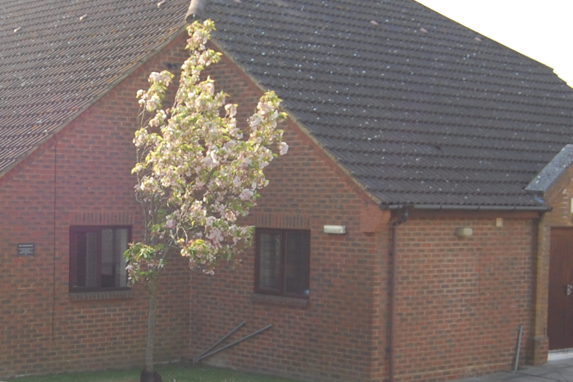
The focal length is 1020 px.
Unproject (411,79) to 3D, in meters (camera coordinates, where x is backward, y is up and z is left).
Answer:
(-19.92, 2.08, -2.32)

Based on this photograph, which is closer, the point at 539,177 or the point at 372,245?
the point at 372,245

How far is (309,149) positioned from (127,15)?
5230mm

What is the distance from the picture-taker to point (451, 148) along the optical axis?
1812 centimetres

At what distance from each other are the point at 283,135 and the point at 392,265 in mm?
2752

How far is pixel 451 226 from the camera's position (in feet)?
54.6

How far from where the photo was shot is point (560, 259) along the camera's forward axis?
62.9ft

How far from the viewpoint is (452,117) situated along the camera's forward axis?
63.4ft

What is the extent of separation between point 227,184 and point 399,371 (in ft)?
13.1

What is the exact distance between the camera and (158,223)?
1558 cm

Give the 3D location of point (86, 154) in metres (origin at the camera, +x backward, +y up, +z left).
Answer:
(-16.81, 0.62, 3.30)

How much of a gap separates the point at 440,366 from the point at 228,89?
19.0ft

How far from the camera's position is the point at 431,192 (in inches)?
646

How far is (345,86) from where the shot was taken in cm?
1825

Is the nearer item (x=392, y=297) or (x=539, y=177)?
(x=392, y=297)

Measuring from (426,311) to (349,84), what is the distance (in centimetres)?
447

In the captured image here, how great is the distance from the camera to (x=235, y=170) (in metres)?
14.7

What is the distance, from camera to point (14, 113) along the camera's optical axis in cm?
1754

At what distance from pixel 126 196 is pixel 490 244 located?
6121 mm

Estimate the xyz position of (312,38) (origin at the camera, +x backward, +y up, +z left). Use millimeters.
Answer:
(-19263, 2797, -455)
